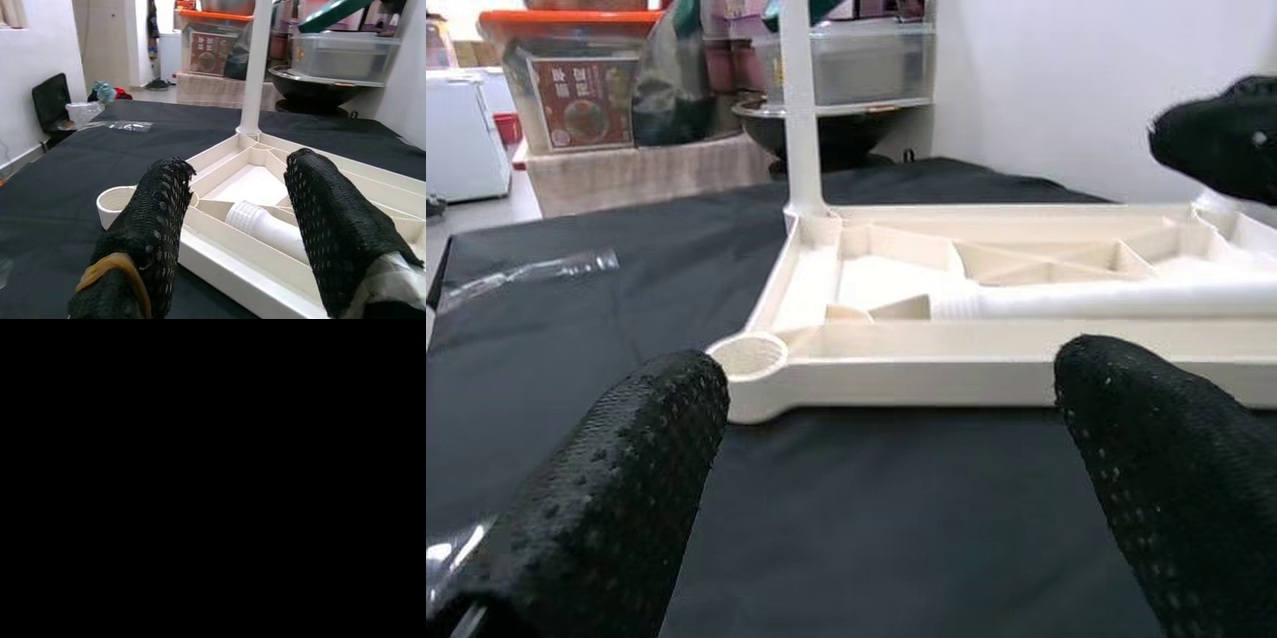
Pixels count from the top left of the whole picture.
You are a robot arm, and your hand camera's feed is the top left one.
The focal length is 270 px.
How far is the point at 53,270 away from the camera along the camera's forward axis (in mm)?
266

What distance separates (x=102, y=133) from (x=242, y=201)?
1.233 ft

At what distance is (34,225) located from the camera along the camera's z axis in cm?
31.6

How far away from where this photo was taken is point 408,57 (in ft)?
2.346

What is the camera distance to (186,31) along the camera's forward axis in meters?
1.170

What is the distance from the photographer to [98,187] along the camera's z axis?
1.287 feet

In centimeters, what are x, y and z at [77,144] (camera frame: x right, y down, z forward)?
(-25.6, -2.3, 51.1)

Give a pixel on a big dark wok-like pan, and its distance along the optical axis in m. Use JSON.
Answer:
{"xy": [313, 84], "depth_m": 0.821}

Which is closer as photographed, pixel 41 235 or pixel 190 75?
pixel 41 235

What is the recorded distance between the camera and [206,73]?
120.8cm

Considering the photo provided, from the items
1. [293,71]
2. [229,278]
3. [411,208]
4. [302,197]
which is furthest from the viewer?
[293,71]

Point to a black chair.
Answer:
(52, 99)

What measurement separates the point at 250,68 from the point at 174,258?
450 mm

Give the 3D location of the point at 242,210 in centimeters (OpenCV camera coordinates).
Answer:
(3.3, 6.0, 30.1)

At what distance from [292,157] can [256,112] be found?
43.1 centimetres

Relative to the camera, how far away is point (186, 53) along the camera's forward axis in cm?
120.2

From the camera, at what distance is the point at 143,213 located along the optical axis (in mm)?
66

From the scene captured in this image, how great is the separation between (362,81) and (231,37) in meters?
0.569

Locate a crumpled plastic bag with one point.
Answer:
(84, 114)

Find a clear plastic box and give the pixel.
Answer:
(346,56)

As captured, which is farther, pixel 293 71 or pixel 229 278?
pixel 293 71
